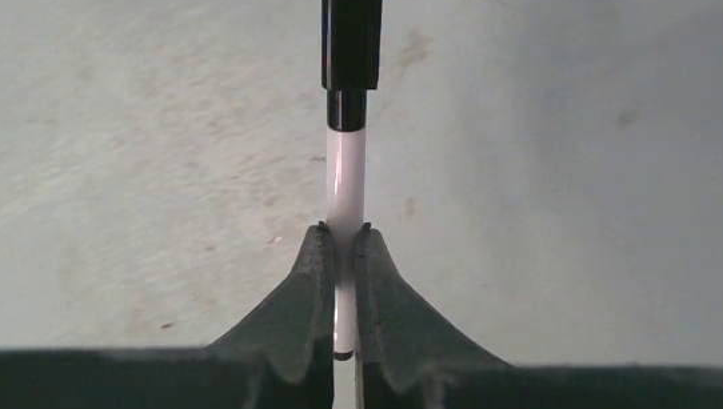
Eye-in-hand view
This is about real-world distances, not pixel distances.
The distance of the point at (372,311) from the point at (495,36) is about 119 mm.
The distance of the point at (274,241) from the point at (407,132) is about 70 mm.
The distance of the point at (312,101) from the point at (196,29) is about 48 mm.
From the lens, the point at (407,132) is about 198 mm away.
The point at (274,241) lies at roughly 227 mm from the camera.
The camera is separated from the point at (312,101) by 201 mm.
